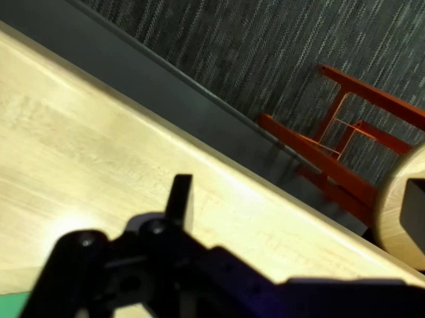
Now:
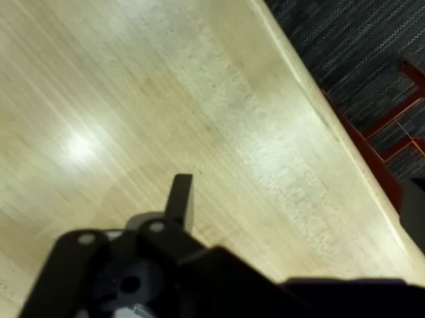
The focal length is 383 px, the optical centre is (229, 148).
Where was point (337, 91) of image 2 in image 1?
[279, 110]
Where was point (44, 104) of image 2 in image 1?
hidden
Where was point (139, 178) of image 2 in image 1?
hidden
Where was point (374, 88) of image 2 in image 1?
[307, 97]
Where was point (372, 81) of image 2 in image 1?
[304, 92]
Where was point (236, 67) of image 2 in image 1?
[213, 193]
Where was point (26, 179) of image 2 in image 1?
hidden
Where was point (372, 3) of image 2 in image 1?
[277, 33]
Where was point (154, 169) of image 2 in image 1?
hidden
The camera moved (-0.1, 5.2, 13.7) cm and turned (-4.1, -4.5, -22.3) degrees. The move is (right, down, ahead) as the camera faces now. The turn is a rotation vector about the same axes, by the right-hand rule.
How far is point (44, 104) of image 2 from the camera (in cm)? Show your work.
Same point in image 1: hidden, so can't triangulate
Depth by eye: about 19.9 cm
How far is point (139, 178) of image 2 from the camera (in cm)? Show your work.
Same point in image 1: hidden, so can't triangulate
Depth by eye: about 22.0 cm
